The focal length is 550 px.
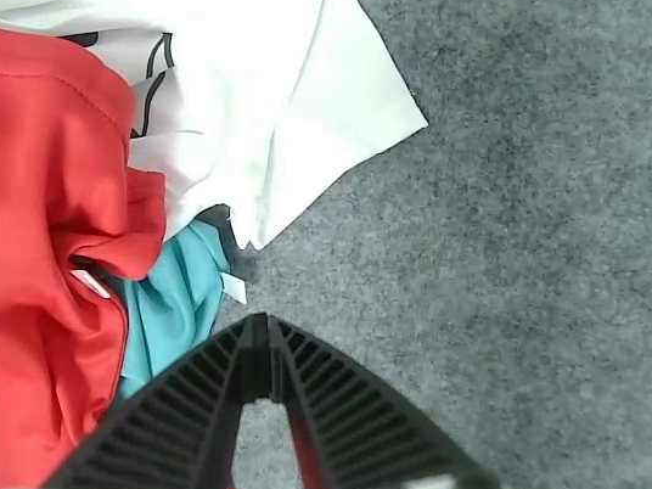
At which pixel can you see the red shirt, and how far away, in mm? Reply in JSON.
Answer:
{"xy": [0, 223], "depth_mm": 171}

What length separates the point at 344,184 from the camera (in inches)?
9.88

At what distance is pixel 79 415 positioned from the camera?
0.227 metres

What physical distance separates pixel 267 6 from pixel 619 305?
207 mm

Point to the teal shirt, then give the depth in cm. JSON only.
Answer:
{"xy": [176, 296], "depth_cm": 23.5}

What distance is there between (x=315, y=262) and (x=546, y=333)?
113 mm

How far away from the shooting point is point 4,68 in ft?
0.608

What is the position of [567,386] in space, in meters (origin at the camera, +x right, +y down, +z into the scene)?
(0.113, 0.067, 0.265)

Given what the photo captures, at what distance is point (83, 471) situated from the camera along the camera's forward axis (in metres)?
0.083

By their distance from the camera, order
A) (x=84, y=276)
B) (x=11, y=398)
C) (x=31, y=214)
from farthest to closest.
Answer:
(x=11, y=398) > (x=84, y=276) > (x=31, y=214)

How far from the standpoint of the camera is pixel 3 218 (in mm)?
171

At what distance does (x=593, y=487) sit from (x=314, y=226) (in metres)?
0.184

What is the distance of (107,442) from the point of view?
0.291 feet

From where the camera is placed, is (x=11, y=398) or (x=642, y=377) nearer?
(x=11, y=398)

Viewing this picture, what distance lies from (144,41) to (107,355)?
134mm

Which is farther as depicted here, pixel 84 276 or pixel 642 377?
pixel 642 377

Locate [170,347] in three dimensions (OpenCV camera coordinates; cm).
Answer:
(-6.8, 4.5, 23.8)

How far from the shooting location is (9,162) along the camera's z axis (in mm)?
172

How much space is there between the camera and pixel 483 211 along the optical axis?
10.01 inches
